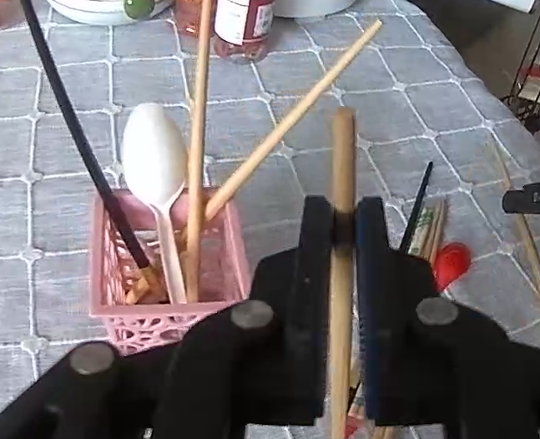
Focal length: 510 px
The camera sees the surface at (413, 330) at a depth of 7.9cm.
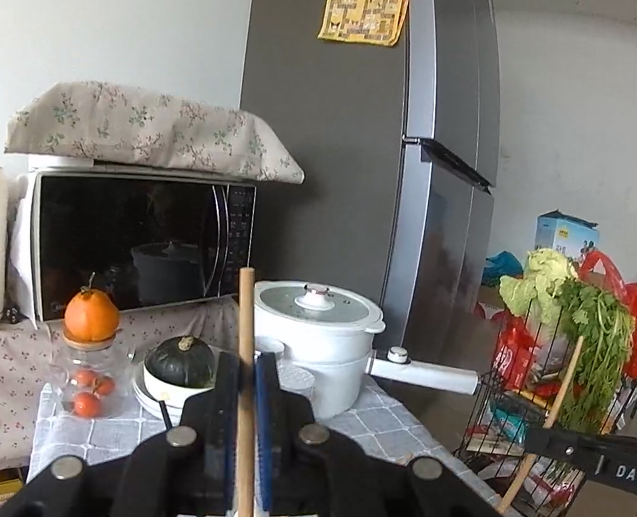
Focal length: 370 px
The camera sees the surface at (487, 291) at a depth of 255.4cm.
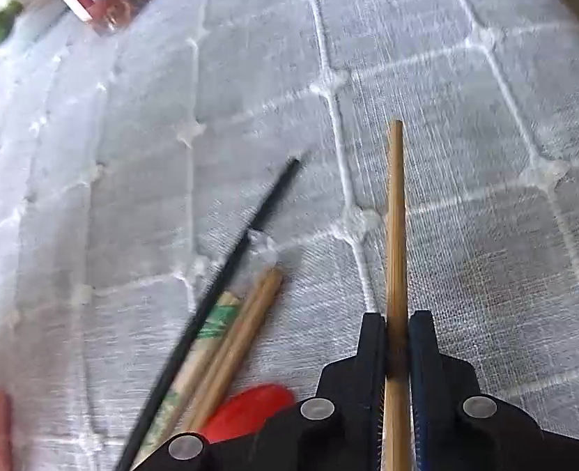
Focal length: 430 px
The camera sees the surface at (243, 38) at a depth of 21.2cm.
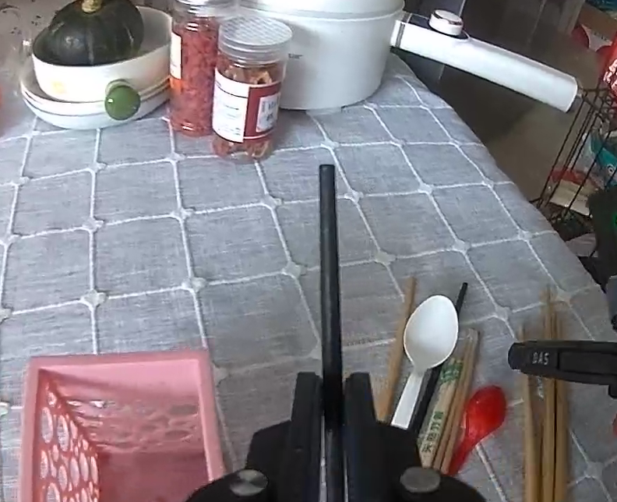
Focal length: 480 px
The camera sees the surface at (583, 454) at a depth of 25.9cm.
